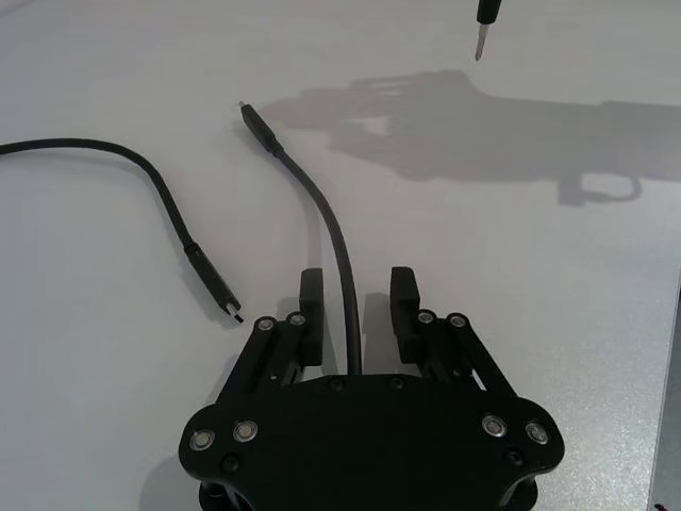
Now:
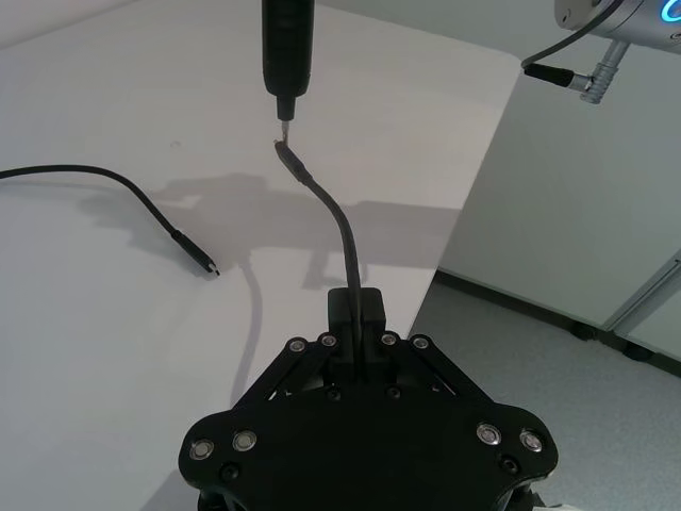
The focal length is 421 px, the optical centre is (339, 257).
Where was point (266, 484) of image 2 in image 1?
on the gripper
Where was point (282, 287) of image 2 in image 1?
hidden
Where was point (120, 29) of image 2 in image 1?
out of view
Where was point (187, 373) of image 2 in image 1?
hidden
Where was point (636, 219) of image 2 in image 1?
out of view
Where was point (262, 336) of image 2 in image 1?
hidden
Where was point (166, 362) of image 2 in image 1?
hidden
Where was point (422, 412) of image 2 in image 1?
on the gripper
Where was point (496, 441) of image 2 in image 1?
on the gripper
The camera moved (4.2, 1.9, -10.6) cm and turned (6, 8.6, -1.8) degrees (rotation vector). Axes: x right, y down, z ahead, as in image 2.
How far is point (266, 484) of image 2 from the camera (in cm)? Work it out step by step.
In image 1: it moves with the camera, so can't triangulate
Estimated depth: about 8.8 cm
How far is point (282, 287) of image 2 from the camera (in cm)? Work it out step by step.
In image 1: hidden, so can't triangulate
Estimated depth: about 28.3 cm
